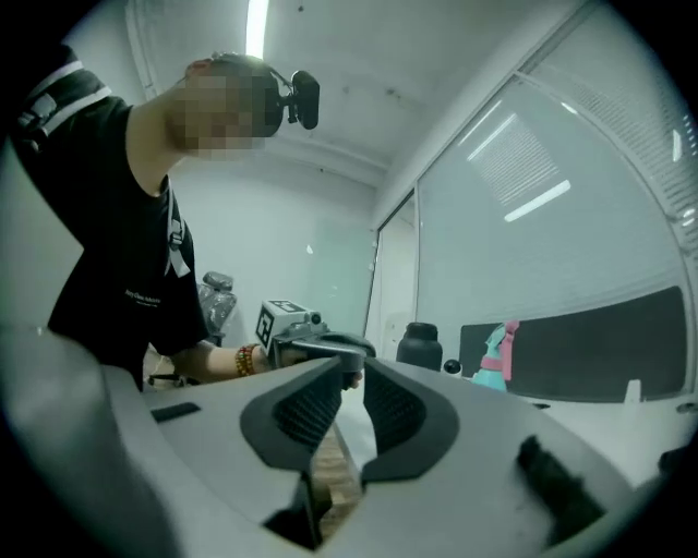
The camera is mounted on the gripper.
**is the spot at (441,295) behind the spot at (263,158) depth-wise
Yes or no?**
no

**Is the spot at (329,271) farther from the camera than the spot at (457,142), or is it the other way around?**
Between the spot at (329,271) and the spot at (457,142), the object deeper in the scene is the spot at (329,271).

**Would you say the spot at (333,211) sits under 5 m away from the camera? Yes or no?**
yes

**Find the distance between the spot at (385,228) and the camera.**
The spot at (385,228) is at a depth of 2.23 m.

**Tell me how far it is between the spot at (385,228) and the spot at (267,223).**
The vector from the spot at (385,228) to the spot at (267,223) has a length of 1.61 m.

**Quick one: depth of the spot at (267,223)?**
The camera's distance to the spot at (267,223) comes out to 1.99 m.

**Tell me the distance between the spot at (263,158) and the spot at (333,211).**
The 3D distance between the spot at (263,158) and the spot at (333,211) comes to 1.64 m.

